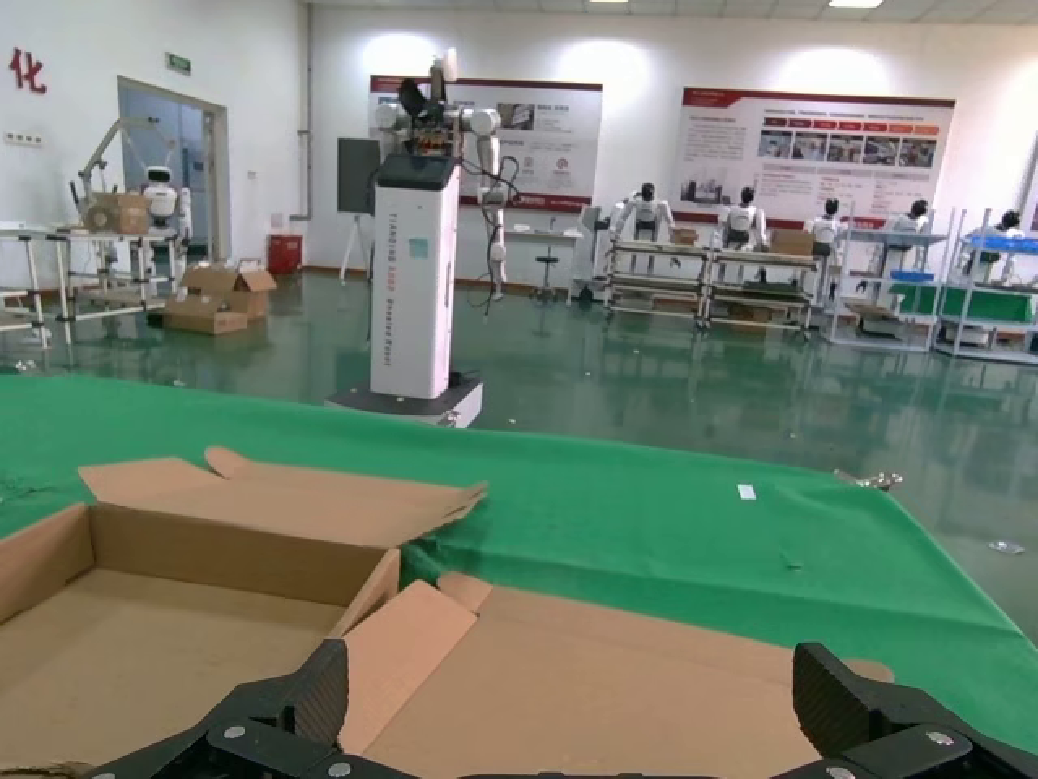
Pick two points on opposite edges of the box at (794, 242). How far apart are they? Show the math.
Real size ≈ 35.2 cm
Edges: (771, 240), (813, 244)
Size in the image = √((813 - 771)² + (244 - 240)²) = 42 px
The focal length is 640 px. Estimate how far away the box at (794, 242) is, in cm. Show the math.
Depth = focal length · real size / size in the image = 640 · 35.2 / 42 = 536.4 cm
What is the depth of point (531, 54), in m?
6.22
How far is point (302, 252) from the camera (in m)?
7.07
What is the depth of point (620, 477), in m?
0.72
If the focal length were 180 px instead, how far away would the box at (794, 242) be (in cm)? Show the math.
Depth = focal length · real size / size in the image = 180 · 35.2 / 42 = 150.9 cm
